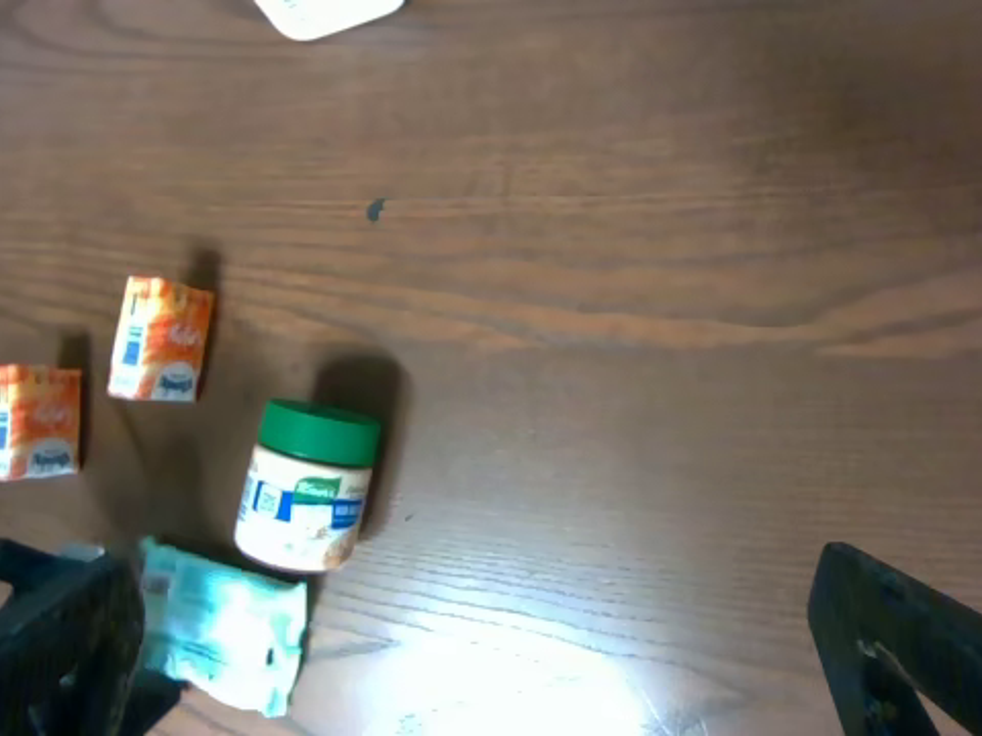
1. Suppose you tipped the photo onto its side so its top edge faced right. Which of the packet @ (164, 326) or the green-lidded jar would sit nearer the left edge?
the green-lidded jar
2. When the green-lidded jar is dragged toward the photo's centre, which side of it trails, left or right?
left
3. Which vertical line of a 3x3 composition grid lies farther from the green-lidded jar: left or right?
right
